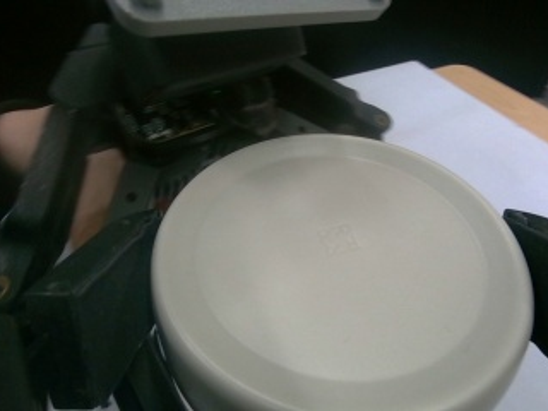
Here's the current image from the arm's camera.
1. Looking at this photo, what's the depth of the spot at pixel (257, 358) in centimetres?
Maybe 6.2 centimeters.
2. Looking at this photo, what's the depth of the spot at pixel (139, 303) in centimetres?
Maybe 7.8 centimeters.
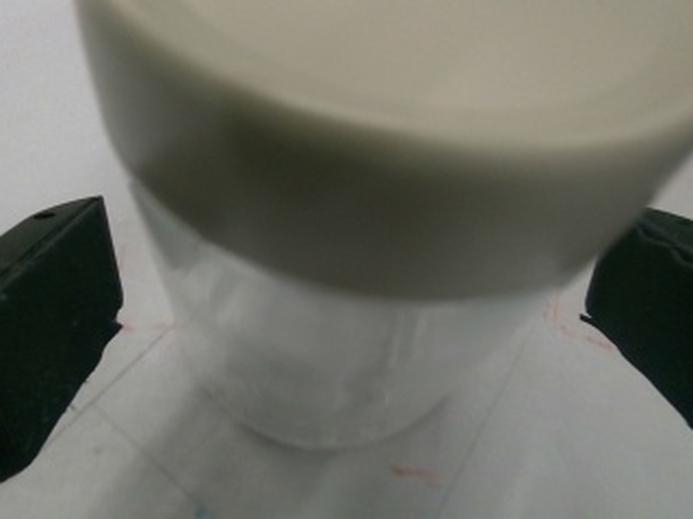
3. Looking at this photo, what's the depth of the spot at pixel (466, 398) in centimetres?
Maybe 14.3 centimeters.
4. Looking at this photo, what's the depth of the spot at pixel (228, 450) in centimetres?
Maybe 12.4 centimeters.
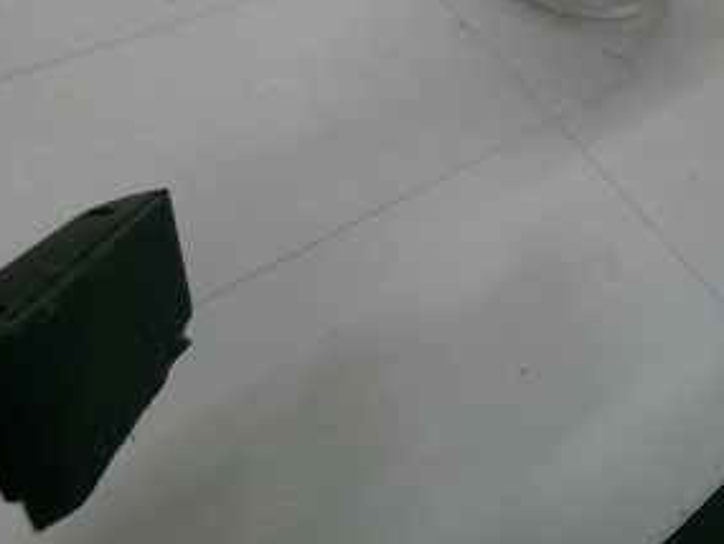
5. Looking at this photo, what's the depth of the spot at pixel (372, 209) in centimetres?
Maybe 15.1 centimeters.
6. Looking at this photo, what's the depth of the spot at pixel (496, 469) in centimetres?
Maybe 12.1 centimeters.
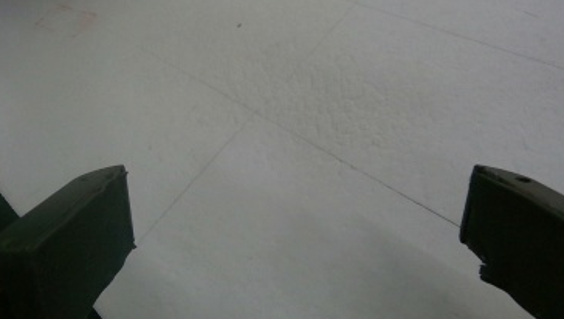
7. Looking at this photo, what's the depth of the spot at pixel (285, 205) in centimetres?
Maybe 14.5 centimeters.
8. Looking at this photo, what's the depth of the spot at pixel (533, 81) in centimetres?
Maybe 16.0 centimeters.
